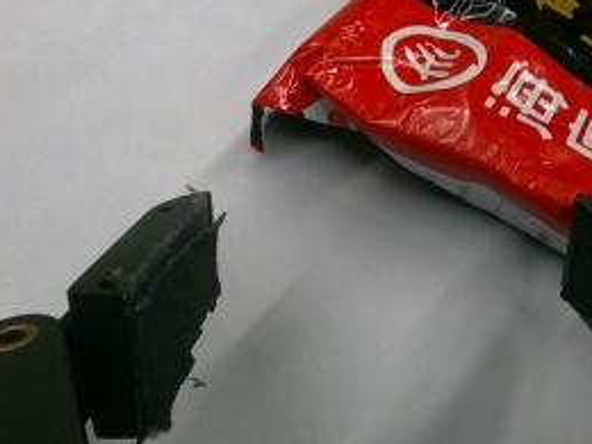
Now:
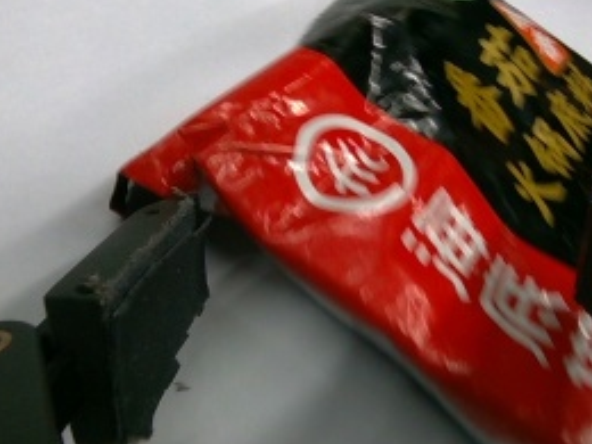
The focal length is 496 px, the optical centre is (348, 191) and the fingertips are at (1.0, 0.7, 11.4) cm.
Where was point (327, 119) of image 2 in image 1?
[404, 30]
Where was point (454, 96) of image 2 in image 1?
out of view
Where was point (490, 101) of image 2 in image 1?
out of view
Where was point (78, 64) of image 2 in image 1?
[206, 54]
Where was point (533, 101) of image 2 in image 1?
out of view
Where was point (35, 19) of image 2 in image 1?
[169, 31]
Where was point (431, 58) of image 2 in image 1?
out of view
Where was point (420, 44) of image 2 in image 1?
out of view
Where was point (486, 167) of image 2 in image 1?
[557, 40]
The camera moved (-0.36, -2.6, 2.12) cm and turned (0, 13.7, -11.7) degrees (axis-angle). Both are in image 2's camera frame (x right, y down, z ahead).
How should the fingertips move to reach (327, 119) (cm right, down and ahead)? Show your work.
In image 1: (404, 30)
Lens distortion: small
With the camera's turn undone = (404, 30) rotated by (0, -13.7, 11.7) degrees = (317, 34)
Disparity in y = 34 - 119 = -85 px
Pixels from centre = 34 - 191 = -157 px
Depth = (focal length * move down - pixels from centre * move ahead) / disparity = (496 * (-2.6) - (-157) * 2.12) / (-85) = (-1289.6 - (-332.84)) / (-85) = -956.76 / (-85) = 11.3 cm
Right of the camera = (x - centre x) * depth / focal length = (327 - 348) * 11.3 / 496 = -0.5 cm
Down from the camera = (y - centre y) * depth / focal length = (119 - 191) * 11.3 / 496 = -1.6 cm
From the fingertips = (right, down, depth) - fingertips = (-0.5, -1.6, 11.3) - (1.0, 0.7, 11.4) = (-1.5, -2.3, -0.1) cm
Between the fingers? no
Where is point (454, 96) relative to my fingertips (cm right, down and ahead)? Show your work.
In image 1: out of view, so can't triangulate
Depth by eye ~ 12.9 cm
Right of the camera = (x - centre x) * depth / focal length = (454 - 348) * 12.9 / 496 = 2.8 cm
Down from the camera = (y - centre y) * depth / focal length = (96 - 191) * 12.9 / 496 = -2.5 cm
From the fingertips = (right, down, depth) - fingertips = (2.8, -2.5, 12.9) - (1.0, 0.7, 11.4) = (1.8, -3.2, 1.5) cm
Between the fingers? no
